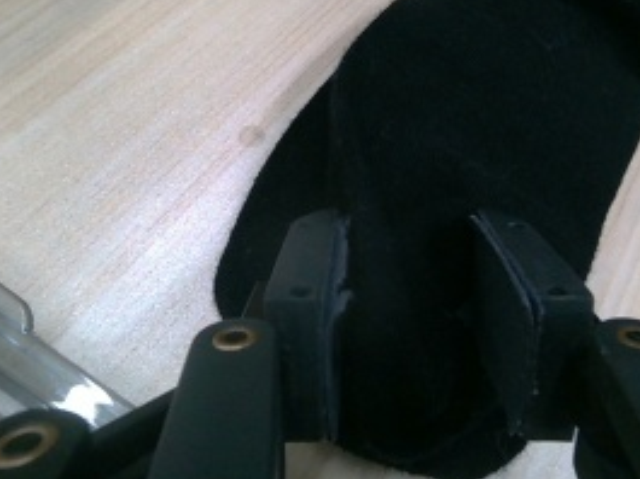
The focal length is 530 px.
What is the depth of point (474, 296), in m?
0.10
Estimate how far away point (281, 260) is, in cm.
8.0
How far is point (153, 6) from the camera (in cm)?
13.6
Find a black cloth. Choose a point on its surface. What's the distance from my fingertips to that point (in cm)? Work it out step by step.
Where the fingertips would meet: pixel (402, 255), depth ≈ 11.4 cm
Black cloth: pixel (476, 112), depth ≈ 13.4 cm
Forward = object depth - fingertip depth = 13.4 - 11.4 = 2.0 cm
Right of the fingertips ≈ 2.1 cm
Down from the fingertips ≈ -3.5 cm
Straight-line distance = √(forward² + right² + down²) = √(2.0² + 2.1² + (-3.5)²) = 4.5 cm
